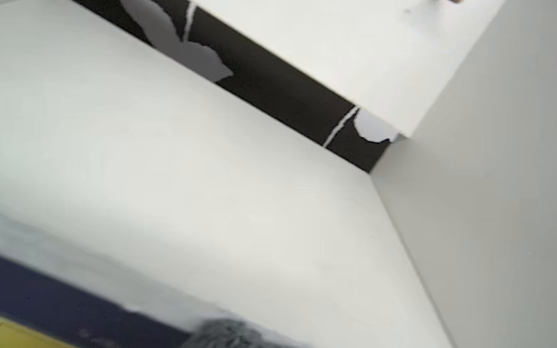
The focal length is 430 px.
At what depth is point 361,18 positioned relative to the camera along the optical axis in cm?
20.9

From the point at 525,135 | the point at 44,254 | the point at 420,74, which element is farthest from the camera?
the point at 420,74

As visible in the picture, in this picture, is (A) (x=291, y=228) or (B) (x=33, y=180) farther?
(A) (x=291, y=228)

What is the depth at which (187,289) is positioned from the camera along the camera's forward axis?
0.098 m

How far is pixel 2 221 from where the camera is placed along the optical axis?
0.087 m

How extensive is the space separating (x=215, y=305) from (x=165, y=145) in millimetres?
65

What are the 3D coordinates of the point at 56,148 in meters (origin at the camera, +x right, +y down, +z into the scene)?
(-0.058, -0.006, 0.111)

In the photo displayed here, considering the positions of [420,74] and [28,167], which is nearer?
[28,167]

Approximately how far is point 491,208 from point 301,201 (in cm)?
7.0

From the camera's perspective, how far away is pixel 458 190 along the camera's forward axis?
182 millimetres

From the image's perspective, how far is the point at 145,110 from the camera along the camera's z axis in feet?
0.515

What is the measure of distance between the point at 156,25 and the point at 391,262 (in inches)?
12.54

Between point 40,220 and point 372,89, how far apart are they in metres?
0.173

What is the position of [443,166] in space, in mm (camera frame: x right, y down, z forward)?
(74, -2, 197)

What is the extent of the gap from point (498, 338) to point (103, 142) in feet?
0.435

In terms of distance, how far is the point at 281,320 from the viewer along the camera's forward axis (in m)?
0.108

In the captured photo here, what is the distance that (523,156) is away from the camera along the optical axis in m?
0.160

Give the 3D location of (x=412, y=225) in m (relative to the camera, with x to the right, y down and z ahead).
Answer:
(0.061, 0.023, 0.198)

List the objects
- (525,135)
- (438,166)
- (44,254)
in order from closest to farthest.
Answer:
(44,254)
(525,135)
(438,166)

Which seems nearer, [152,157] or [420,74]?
[152,157]

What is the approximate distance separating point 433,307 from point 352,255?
37 millimetres

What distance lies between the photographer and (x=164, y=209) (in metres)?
0.117

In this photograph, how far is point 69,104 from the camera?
131mm
